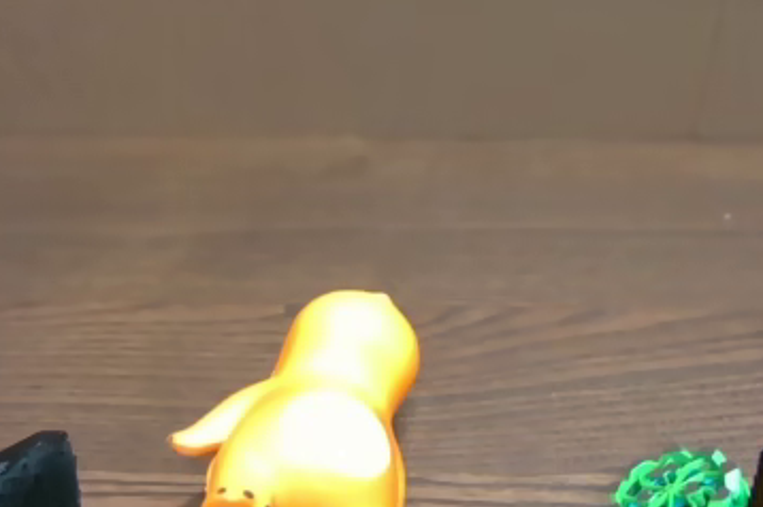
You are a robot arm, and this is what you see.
The sideways direction that takes the gripper away from the green disc toy is left.
best vertical move in the frame to get away from the green disc toy: up
